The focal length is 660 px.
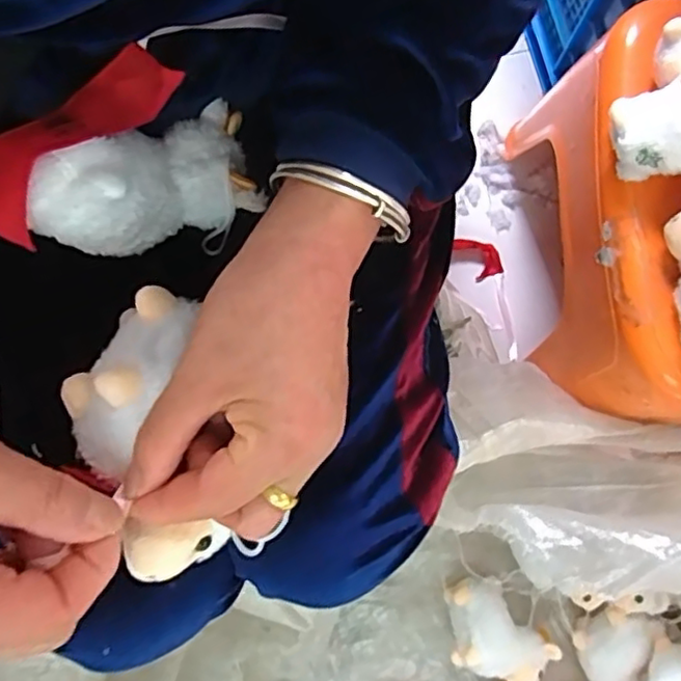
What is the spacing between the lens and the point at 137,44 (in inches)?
12.28

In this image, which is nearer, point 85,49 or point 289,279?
point 289,279

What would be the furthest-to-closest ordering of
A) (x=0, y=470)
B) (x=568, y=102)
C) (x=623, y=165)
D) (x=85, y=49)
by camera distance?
(x=568, y=102)
(x=623, y=165)
(x=85, y=49)
(x=0, y=470)

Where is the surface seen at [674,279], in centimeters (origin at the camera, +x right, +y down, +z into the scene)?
(24.0, -4.5, 45.1)

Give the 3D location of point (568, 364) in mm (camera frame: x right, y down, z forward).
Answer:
(212, 19, 601)

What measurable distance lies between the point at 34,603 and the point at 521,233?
65.6cm

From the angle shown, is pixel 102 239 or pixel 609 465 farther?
pixel 609 465

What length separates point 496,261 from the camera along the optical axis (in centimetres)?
78.9

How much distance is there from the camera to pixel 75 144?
0.993 feet

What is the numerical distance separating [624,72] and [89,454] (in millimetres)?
438

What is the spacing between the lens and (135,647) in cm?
35.1

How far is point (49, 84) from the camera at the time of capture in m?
0.338

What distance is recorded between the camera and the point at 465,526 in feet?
1.940

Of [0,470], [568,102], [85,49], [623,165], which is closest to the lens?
[0,470]

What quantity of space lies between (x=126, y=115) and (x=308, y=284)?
0.134 meters

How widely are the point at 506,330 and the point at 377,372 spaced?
18.25 inches

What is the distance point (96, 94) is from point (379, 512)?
24.7 centimetres

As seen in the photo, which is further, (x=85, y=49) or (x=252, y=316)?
(x=85, y=49)

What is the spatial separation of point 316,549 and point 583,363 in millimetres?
323

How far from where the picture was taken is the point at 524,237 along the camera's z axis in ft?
2.575

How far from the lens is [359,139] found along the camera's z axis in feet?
0.895

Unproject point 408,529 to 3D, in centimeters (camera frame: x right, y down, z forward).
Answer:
(3.6, 9.0, 34.5)

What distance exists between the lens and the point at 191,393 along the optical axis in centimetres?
28.0
